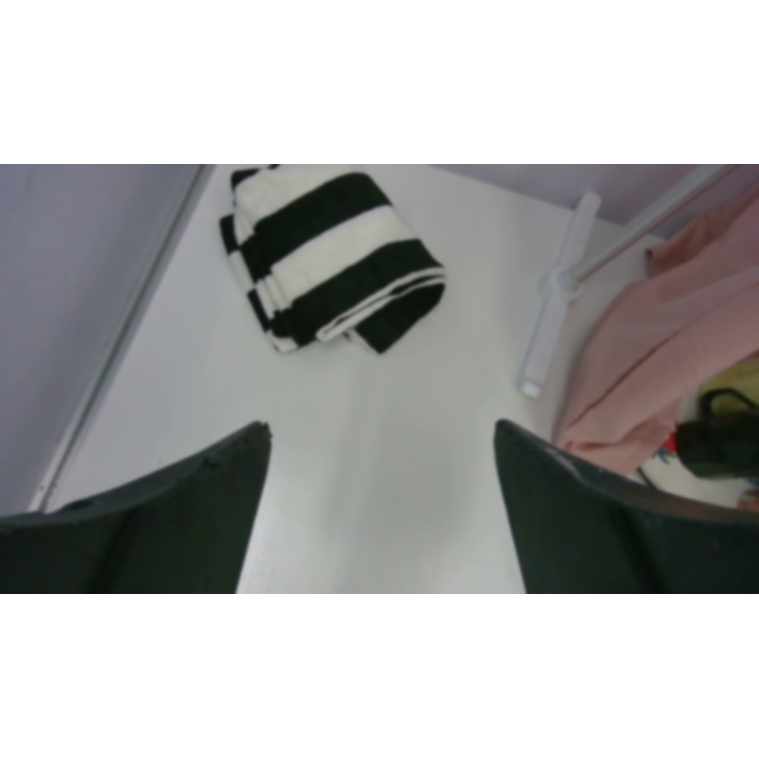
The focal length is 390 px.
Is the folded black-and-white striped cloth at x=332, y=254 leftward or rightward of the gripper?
Left
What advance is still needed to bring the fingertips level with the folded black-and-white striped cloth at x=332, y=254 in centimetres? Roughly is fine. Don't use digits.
Thirty-four centimetres
